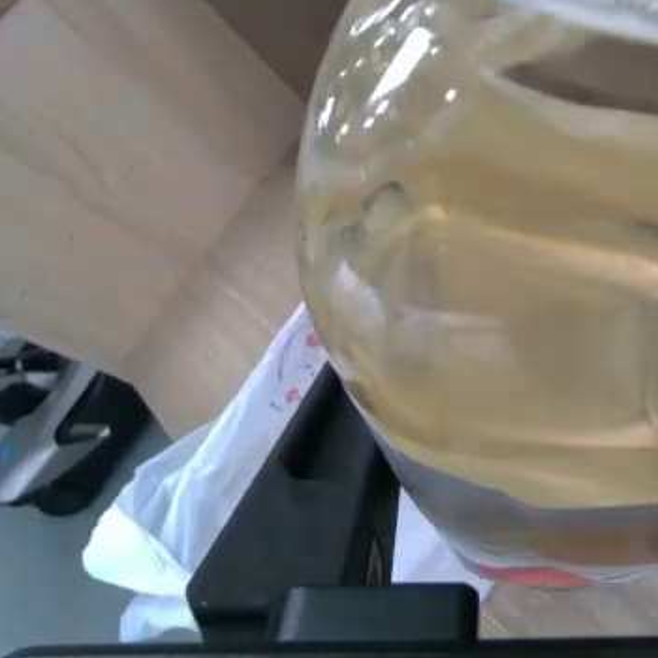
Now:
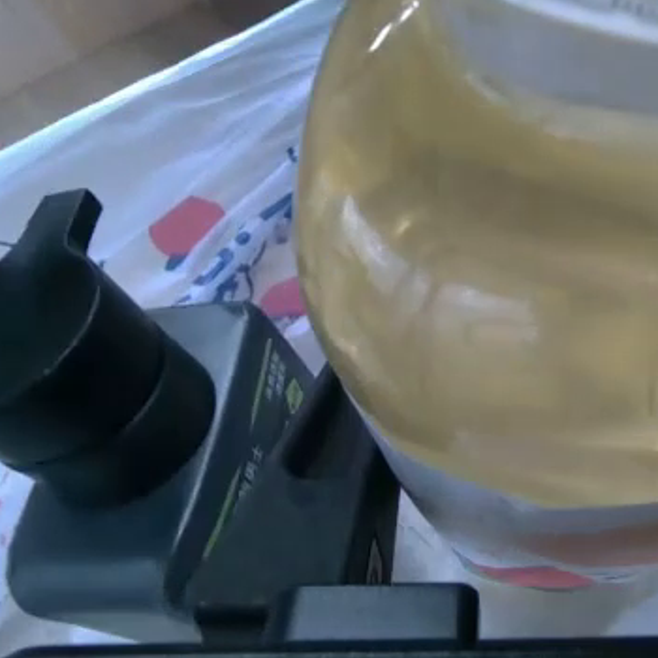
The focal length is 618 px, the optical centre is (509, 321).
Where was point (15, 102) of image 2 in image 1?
[231, 234]
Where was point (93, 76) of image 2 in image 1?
[266, 201]
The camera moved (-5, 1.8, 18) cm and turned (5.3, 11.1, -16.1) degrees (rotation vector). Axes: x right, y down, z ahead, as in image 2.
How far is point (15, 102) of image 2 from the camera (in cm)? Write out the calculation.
In image 1: (231, 234)
Lens distortion: small
With the camera's turn undone = (231, 234) rotated by (-5.3, -11.1, 16.1) degrees = (111, 187)
Disparity in x = 111 - 15 = 96 px
Pixels from centre = 111 - 509 = -398 px
Depth = (focal length × move right - pixels from centre × move ahead) / disparity = (618 × (-5) - (-398) × 18) / 96 = (-3090 - (-7164)) / 96 = 4074 / 96 = 42.4 cm
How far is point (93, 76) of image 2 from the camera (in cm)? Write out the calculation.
In image 1: (266, 201)
Lens distortion: small
With the camera's turn undone = (266, 201) rotated by (-5.3, -11.1, 16.1) degrees = (163, 166)
Disparity in y = 166 - 76 = 90 px
Pixels from centre = 166 - 321 = -155 px
Depth = (focal length × move down - pixels from centre × move ahead) / disparity = (618 × 1.8 - (-155) × 18) / 90 = (1112.4 - (-2790)) / 90 = 3902.4 / 90 = 43.4 cm
